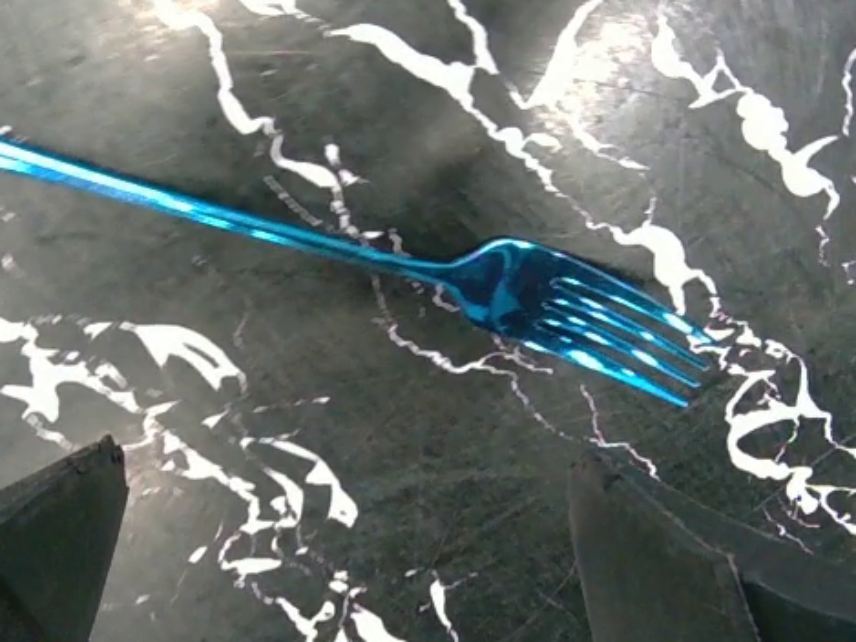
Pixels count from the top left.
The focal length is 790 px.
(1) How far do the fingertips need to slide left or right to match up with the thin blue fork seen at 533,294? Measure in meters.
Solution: 0.044 m right, more or less.
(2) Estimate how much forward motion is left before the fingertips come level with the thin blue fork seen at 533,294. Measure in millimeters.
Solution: The thin blue fork seen at 533,294 is 51 mm ahead.
